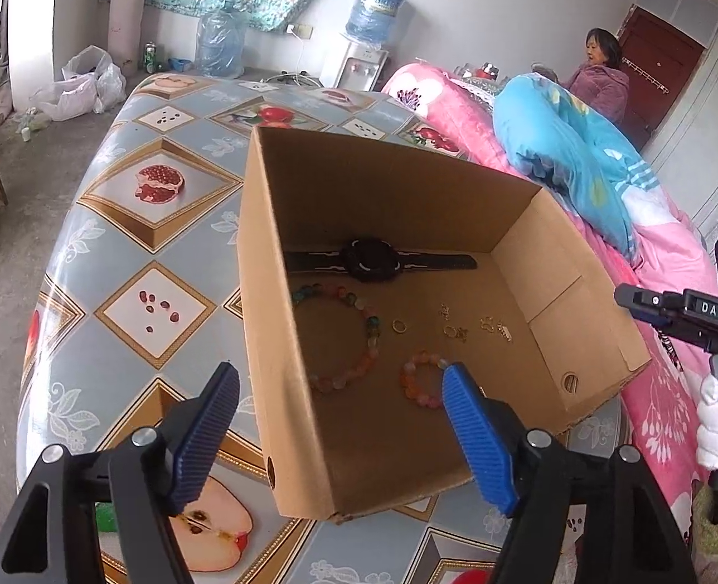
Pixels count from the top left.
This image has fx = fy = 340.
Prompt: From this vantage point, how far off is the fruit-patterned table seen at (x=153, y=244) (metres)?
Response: 0.241 metres

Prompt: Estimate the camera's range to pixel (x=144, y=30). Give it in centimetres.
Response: 118.3 centimetres

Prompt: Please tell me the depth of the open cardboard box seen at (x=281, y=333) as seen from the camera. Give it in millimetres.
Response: 124 millimetres

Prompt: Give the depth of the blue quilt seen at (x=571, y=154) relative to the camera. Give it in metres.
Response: 0.457 metres

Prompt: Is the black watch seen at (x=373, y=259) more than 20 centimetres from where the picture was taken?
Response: yes

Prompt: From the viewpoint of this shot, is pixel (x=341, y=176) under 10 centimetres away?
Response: no

